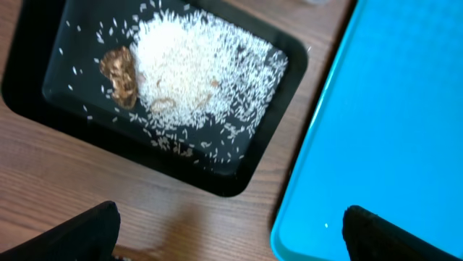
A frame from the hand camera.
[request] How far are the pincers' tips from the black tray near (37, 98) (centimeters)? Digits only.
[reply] 28.5
